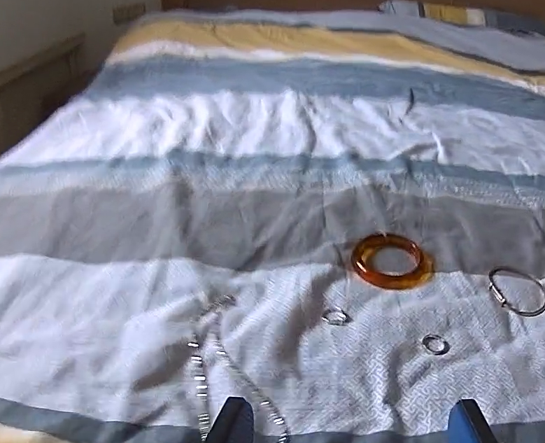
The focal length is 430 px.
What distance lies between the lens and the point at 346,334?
34.2cm

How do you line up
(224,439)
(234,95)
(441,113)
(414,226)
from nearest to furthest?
(224,439) → (414,226) → (441,113) → (234,95)

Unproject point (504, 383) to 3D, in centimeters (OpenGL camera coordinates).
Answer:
(18.0, -12.4, -28.4)

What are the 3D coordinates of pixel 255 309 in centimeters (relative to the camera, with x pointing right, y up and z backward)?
(-1.5, -7.6, -37.0)

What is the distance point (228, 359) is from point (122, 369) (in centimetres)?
8.9

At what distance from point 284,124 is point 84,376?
549 millimetres

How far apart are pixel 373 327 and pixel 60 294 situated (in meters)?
0.311

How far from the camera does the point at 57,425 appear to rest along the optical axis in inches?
10.89

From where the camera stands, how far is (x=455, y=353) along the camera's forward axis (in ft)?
1.037

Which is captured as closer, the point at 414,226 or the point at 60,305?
the point at 60,305

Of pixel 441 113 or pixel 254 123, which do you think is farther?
pixel 441 113

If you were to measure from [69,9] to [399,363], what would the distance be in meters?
2.066

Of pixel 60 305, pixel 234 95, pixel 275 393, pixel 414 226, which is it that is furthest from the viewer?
pixel 234 95

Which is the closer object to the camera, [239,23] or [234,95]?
[234,95]

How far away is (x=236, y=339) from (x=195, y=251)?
130mm

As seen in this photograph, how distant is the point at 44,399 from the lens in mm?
294

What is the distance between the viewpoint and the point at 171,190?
21.56 inches

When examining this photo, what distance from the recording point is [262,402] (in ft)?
0.956

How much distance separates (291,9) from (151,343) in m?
1.634

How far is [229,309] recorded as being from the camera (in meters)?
0.373

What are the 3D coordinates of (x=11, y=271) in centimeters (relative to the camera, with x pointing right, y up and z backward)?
(-30.7, -4.3, -43.4)

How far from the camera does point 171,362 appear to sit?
12.82 inches

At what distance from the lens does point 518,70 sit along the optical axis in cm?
128.0
